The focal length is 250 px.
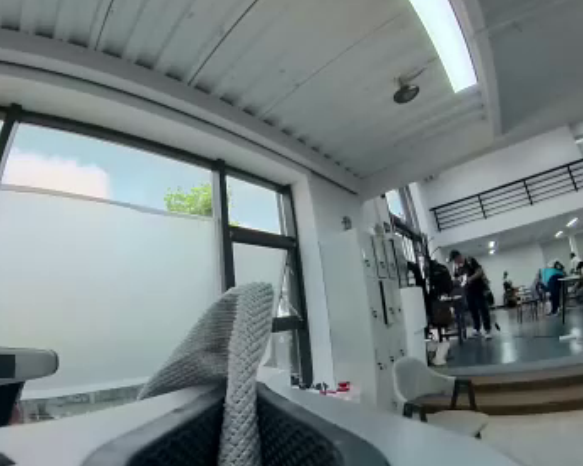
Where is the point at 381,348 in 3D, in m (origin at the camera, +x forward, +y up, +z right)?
(2.095, -0.988, 0.810)

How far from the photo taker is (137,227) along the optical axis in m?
1.597

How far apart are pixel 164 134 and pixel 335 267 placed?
1851 mm

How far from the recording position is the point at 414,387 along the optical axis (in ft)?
4.520

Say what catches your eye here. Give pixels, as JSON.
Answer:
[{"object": "cloth", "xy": [232, 453]}]

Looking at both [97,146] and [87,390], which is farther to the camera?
[97,146]

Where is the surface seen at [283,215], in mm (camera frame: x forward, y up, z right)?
(2784, 193, -89)

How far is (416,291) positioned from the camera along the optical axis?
112.84 inches

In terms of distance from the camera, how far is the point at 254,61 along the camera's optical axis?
5.468 ft

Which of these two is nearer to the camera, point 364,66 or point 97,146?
point 97,146

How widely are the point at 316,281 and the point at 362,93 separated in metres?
1.742

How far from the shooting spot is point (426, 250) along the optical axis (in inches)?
135.37

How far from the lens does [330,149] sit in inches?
112.83

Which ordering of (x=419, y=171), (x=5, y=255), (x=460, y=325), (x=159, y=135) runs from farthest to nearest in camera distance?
(x=460, y=325)
(x=419, y=171)
(x=159, y=135)
(x=5, y=255)

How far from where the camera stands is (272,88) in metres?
1.937

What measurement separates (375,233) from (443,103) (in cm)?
145.4

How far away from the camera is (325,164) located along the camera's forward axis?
9.673 ft

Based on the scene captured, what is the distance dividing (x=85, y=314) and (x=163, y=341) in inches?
21.87
